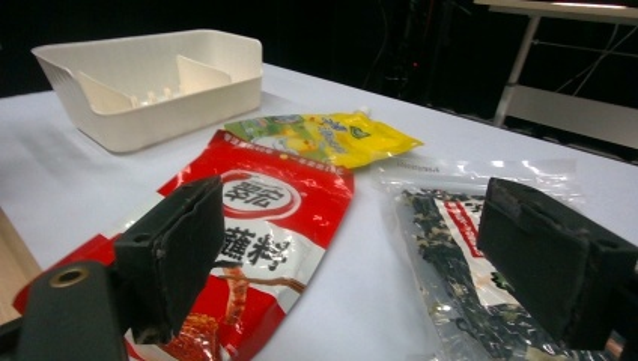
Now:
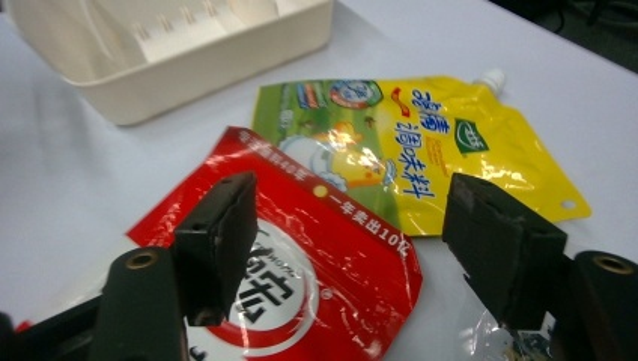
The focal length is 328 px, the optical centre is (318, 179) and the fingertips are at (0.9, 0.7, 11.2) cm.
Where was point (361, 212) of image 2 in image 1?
[311, 162]
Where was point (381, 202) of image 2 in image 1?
[320, 156]
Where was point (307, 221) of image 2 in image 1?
[280, 168]
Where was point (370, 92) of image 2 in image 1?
[297, 118]
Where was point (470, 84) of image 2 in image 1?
[352, 114]
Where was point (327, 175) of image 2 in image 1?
[285, 149]
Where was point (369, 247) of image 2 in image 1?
[321, 175]
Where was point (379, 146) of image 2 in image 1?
[311, 136]
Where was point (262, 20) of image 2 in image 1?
[222, 85]
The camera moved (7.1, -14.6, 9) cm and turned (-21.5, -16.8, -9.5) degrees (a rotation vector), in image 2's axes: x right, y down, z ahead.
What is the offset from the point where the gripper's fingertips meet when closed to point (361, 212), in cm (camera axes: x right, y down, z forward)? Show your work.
In image 1: (311, 162)
Lens distortion: small
With the camera's turn undone = (311, 162) rotated by (21.5, 16.8, 9.5) degrees = (429, 34)
Shift in y = 34 - 212 = -178 px
Pixels from centre = 34 - 179 = -145 px
Depth = (focal length · move down - pixels from centre · move ahead) / shift = (328 · (-14.6) - (-145) · 9) / (-178) = (-4788.8 - (-1305)) / (-178) = -3483.8 / (-178) = 19.6 cm
Right of the camera = (x - centre x) · depth / focal length = (361 - 318) · 19.6 / 328 = 2.6 cm
Down from the camera = (y - centre y) · depth / focal length = (212 - 179) · 19.6 / 328 = 2.0 cm
Offset = (right, down, depth) - fingertips = (2.6, 2.0, 19.6) - (0.9, 0.7, 11.2) = (1.7, 1.3, 8.4) cm
Would closing now pinch that exact spot? no
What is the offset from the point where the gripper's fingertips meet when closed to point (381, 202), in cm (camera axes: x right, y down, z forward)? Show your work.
In image 1: (320, 156)
Lens distortion: small
With the camera's turn undone = (320, 156) rotated by (21.5, 16.8, 9.5) degrees = (442, 27)
Shift in y = 27 - 202 = -175 px
Pixels from centre = 27 - 179 = -152 px
Depth = (focal length · move down - pixels from centre · move ahead) / shift = (328 · (-14.6) - (-152) · 9) / (-175) = (-4788.8 - (-1368)) / (-175) = -3420.8 / (-175) = 19.5 cm
Right of the camera = (x - centre x) · depth / focal length = (381 - 318) · 19.5 / 328 = 3.7 cm
Down from the camera = (y - centre y) · depth / focal length = (202 - 179) · 19.5 / 328 = 1.4 cm
Offset = (right, down, depth) - fingertips = (3.7, 1.4, 19.5) - (0.9, 0.7, 11.2) = (2.8, 0.7, 8.3) cm
Would closing now pinch that exact spot? no
